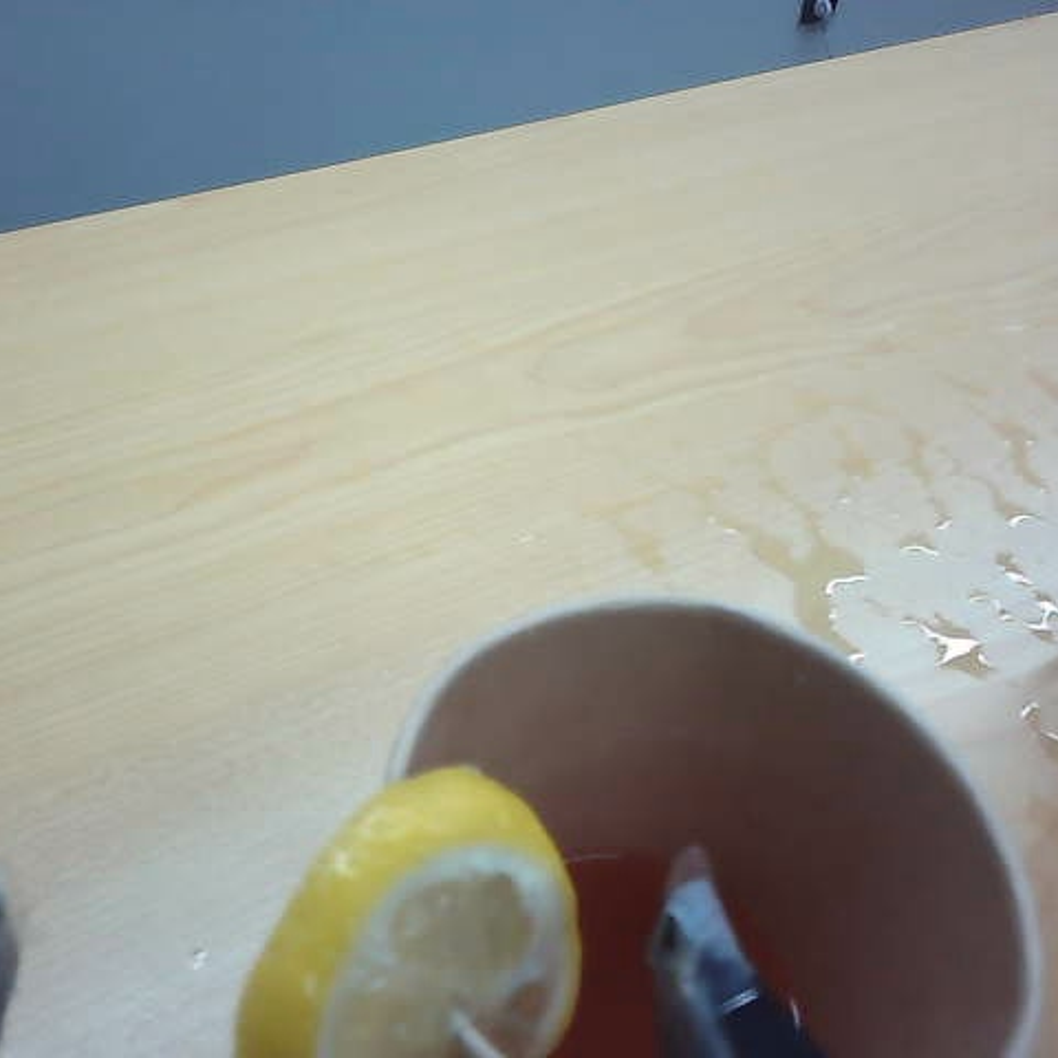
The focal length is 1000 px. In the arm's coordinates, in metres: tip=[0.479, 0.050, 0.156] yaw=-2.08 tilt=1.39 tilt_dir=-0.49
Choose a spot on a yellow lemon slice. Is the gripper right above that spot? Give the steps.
Yellow lemon slice: at (428, 931)
Where the gripper would land: (330, 945)
Error right in the image ≈ 0.008 m
Error up in the image ≈ 0.004 m
Image right, in the arm's axes = (cos(yaw), sin(yaw)) = (cos(-2.08), sin(-2.08)) = (-0.487, -0.873)
Image up, in the arm's axes = (-sin(yaw), cos(yaw)) = (0.873, -0.487)
Move = error right * image right + error up * image up = 0.008 * (-0.487, -0.873) + 0.004 * (0.873, -0.487) = (0.000, -0.009) m
Target = tip + move = (0.479, 0.050) + (0.000, -0.009) = (0.479, 0.041) m
Distance to move = sqrt(0.000^2 + (-0.009)^2) = 0.009 m
Lined up (within 0.02 m)? 0.009 < 0.02, so yes
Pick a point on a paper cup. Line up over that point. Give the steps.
Paper cup: at (657, 728)
Where the gripper would land: (330, 945)
Error right in the image ≈ 0.041 m
Error up in the image ≈ 0.050 m
Image right, in the arm's axes = (cos(yaw), sin(yaw)) = (cos(-2.08), sin(-2.08)) = (-0.487, -0.873)
Image up, in the arm's axes = (-sin(yaw), cos(yaw)) = (0.873, -0.487)
Move = error right * image right + error up * image up = 0.041 * (-0.487, -0.873) + 0.050 * (0.873, -0.487) = (0.024, -0.060) m
Target = tip + move = (0.479, 0.050) + (0.024, -0.060) = (0.503, -0.010) m
Distance to move = sqrt(0.024^2 + (-0.060)^2) = 0.065 m
Lined up before the move (within 0.02 m)? 0.065 >= 0.02, so no
